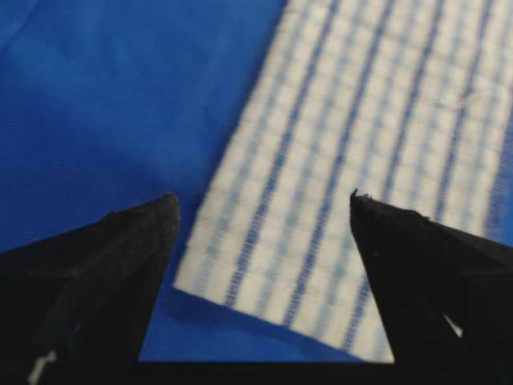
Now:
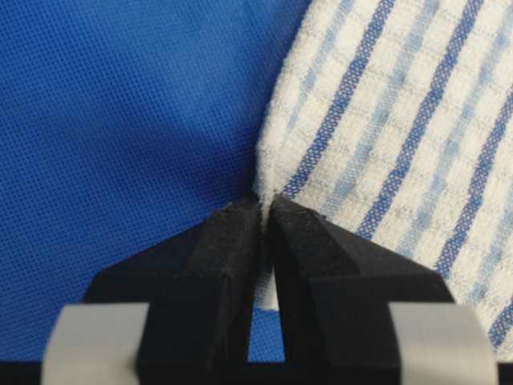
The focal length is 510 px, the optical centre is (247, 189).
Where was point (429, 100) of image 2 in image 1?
[337, 163]
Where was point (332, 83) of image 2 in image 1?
[270, 154]
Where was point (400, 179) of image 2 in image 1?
[324, 214]
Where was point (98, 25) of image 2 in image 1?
[113, 126]
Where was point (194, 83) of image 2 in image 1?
[178, 160]
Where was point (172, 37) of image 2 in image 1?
[163, 131]
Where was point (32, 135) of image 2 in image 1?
[67, 198]
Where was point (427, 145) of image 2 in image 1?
[340, 192]
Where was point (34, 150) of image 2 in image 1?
[68, 208]
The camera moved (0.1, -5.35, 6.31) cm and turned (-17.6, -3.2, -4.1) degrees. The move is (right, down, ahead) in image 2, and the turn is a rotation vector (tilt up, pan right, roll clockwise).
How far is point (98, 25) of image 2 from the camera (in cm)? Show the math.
Same point in image 1: (113, 126)
Lens distortion: small
Corrected for the turn = (113, 126) rotated by (17.6, 3.2, 4.1) degrees = (143, -52)
Parallax in y = -52 - 25 = -77 px
Pixels from centre = -52 - 189 = -241 px
Depth = (focal length * move down - pixels from centre * move ahead) / parallax = (510 * (-5.35) - (-241) * 6.31) / (-77) = (-2728.5 - (-1520.71)) / (-77) = -1207.79 / (-77) = 15.7 cm
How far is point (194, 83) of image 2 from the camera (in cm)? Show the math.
Same point in image 1: (178, 160)
Lens distortion: small
Corrected for the turn = (178, 160) rotated by (17.6, 3.2, 4.1) degrees = (212, -9)
Parallax in y = -9 - 83 = -92 px
Pixels from centre = -9 - 189 = -198 px
Depth = (focal length * move down - pixels from centre * move ahead) / parallax = (510 * (-5.35) - (-198) * 6.31) / (-92) = (-2728.5 - (-1249.38)) / (-92) = -1479.12 / (-92) = 16.1 cm
